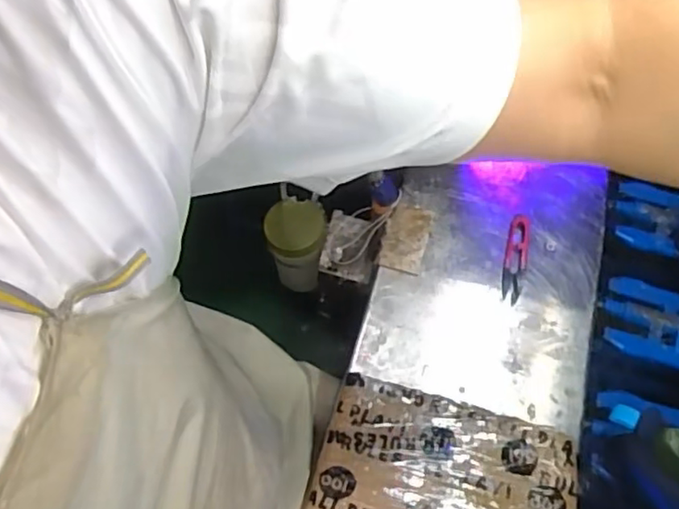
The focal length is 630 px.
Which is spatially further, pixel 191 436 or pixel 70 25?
pixel 191 436

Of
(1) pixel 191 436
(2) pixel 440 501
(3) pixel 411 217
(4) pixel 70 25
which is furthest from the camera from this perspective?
(3) pixel 411 217

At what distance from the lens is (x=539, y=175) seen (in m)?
0.743

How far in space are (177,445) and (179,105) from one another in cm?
18.7

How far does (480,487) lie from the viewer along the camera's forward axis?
0.571 m

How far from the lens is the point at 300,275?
0.807 metres

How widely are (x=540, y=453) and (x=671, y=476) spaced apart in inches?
4.35

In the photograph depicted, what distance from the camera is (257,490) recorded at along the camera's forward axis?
476 millimetres

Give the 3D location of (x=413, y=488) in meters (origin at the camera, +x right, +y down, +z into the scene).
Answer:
(0.067, 0.213, 0.571)

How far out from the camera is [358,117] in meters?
0.263

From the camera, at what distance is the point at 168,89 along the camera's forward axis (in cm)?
23.8

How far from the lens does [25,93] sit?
21.1cm

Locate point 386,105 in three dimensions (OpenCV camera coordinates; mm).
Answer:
(19, -61, 259)

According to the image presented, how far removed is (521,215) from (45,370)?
23.11 inches

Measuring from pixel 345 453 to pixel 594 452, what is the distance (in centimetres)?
25.0

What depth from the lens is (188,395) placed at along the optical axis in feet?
1.105

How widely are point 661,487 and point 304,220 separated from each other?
46.5cm

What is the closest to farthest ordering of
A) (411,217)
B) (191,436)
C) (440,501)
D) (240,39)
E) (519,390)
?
(240,39) < (191,436) < (440,501) < (519,390) < (411,217)

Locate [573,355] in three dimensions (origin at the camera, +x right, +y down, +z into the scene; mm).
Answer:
(239, 104, 643)

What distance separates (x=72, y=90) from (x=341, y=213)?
0.574m

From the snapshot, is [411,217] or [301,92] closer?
[301,92]

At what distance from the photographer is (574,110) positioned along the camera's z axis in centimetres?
27.9

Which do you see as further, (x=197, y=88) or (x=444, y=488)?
(x=444, y=488)
